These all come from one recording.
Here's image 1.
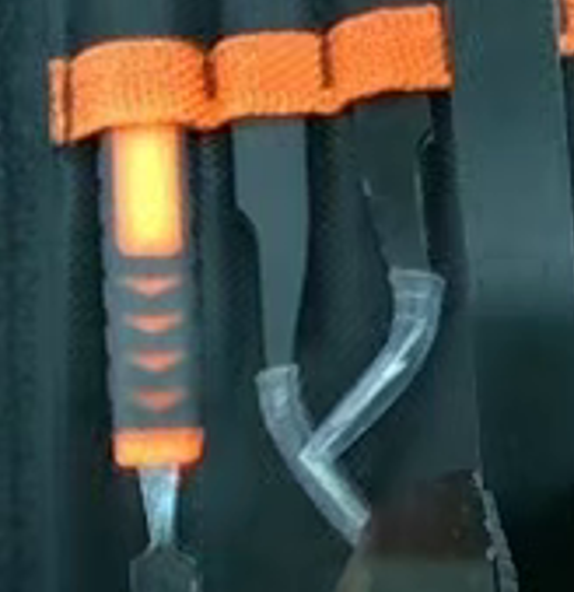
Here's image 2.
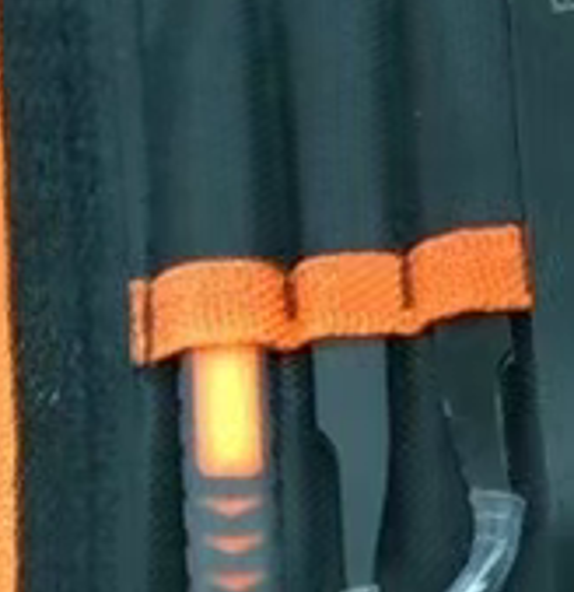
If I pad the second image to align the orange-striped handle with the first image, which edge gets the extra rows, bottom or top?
bottom

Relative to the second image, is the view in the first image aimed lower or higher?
lower

